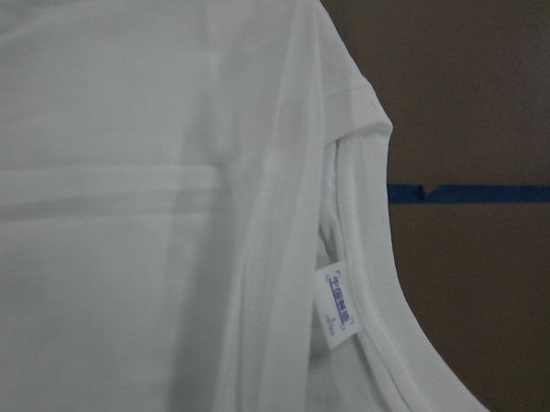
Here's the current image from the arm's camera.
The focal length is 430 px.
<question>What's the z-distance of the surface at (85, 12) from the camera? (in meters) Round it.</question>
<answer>0.17 m</answer>
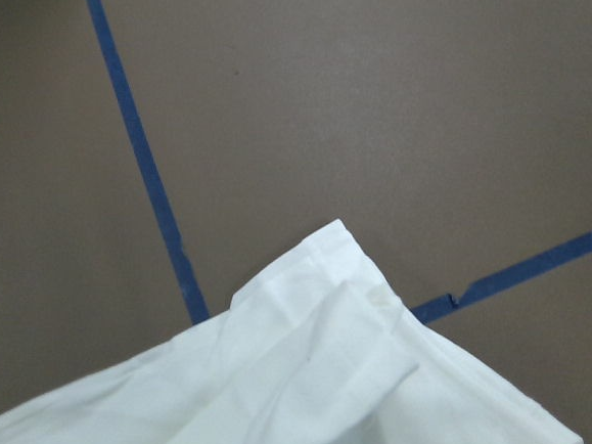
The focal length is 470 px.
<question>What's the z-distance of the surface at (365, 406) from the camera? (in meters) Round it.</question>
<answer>0.20 m</answer>
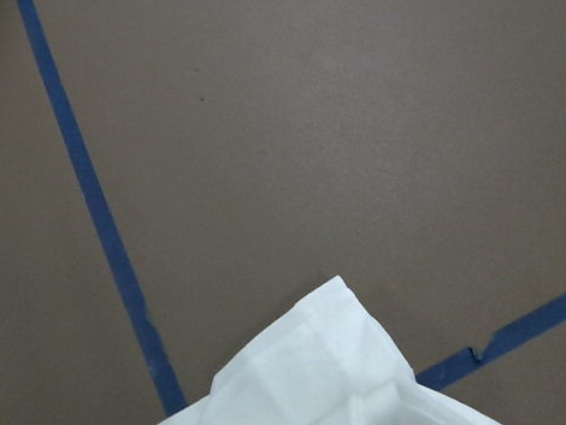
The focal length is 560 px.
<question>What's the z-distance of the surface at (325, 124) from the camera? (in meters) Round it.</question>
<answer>0.30 m</answer>
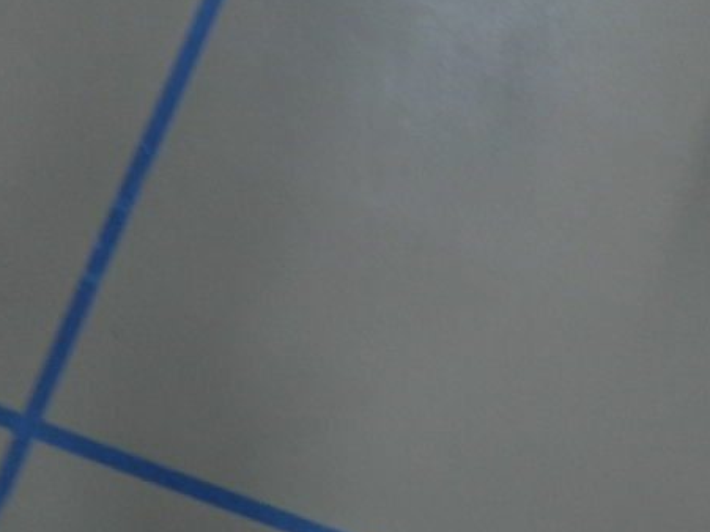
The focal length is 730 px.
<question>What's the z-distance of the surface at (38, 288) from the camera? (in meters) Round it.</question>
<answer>0.35 m</answer>
